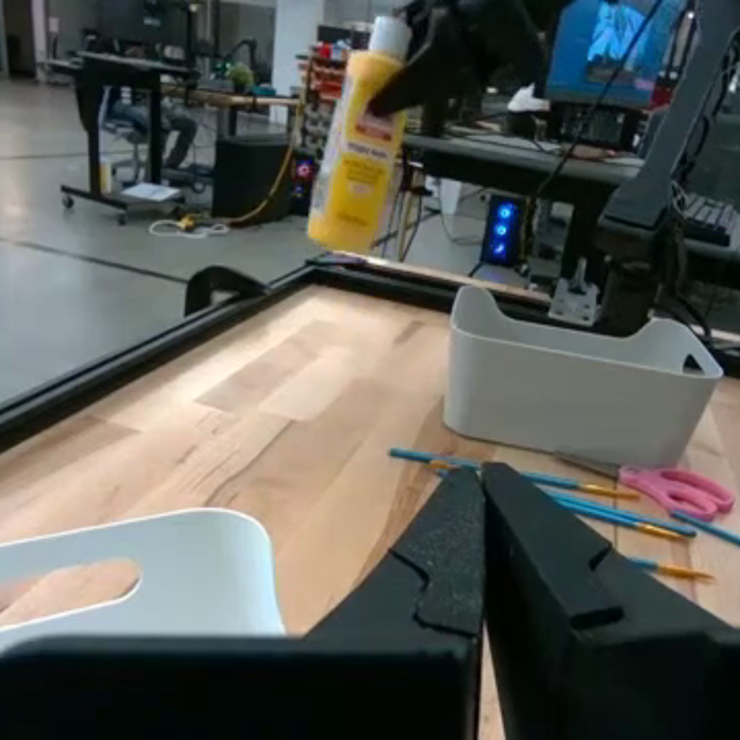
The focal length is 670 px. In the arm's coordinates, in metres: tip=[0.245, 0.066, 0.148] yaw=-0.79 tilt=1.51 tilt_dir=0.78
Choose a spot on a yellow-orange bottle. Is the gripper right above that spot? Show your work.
Yellow-orange bottle: at (356, 146)
Going straight down, the gripper lands: below the picture
Gap right in the picture ≈ -0.055 m
Gap up in the picture ≈ 0.405 m
Picture right, in the arm's axes = (cos(yaw), sin(yaw)) = (cos(-0.79), sin(-0.79)) = (0.704, -0.710)
Picture up, in the arm's axes = (-sin(yaw), cos(yaw)) = (0.710, 0.704)
Move = gap right × picture right + gap up × picture up = -0.055 × (0.704, -0.710) + 0.405 × (0.710, 0.704) = (0.249, 0.324) m
Target = tip + move = (0.245, 0.066) + (0.249, 0.324) = (0.494, 0.390) m
Distance to move = √(0.249² + 0.324²) = 0.409 m
Lined up (within 0.02 m)? 0.409 ≥ 0.02, so no
